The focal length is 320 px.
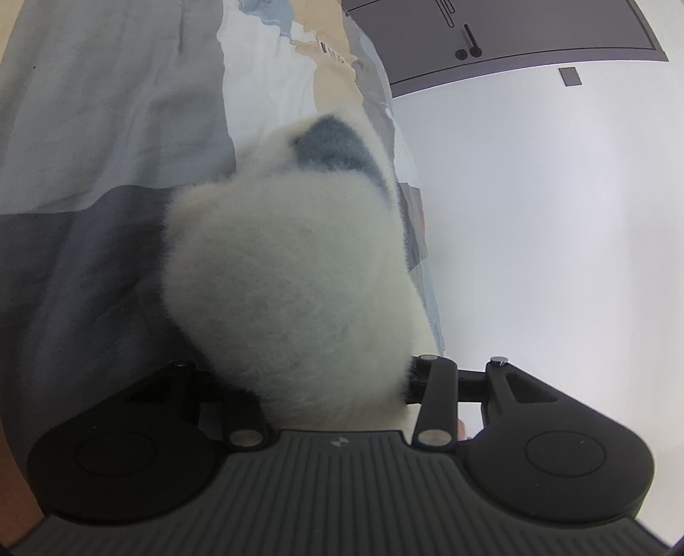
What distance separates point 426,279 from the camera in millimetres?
771

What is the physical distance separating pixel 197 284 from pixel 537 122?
1.45 m

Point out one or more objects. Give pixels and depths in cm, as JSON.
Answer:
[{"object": "wall", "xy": [555, 235], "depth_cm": 113.5}, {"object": "bedcover", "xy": [107, 128], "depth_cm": 10.8}]

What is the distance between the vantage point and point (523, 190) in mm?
1153

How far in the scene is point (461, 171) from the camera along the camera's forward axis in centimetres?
123.4

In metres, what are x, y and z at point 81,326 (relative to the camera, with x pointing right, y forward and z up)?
(-0.095, 0.091, -0.021)

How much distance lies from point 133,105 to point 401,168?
66.6 centimetres

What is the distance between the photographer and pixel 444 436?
2.41 inches

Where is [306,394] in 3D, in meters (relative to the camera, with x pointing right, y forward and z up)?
(-0.009, 0.084, -0.034)

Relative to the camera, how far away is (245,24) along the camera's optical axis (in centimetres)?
22.0

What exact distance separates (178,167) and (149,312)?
7.7 cm

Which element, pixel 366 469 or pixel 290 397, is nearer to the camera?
pixel 366 469

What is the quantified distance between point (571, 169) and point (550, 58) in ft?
1.70

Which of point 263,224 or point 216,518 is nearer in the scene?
point 216,518

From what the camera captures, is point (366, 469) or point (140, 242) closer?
point (366, 469)

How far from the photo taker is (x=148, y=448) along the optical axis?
0.168 feet

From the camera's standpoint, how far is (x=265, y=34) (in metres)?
0.25

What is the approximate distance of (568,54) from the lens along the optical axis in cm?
92.9
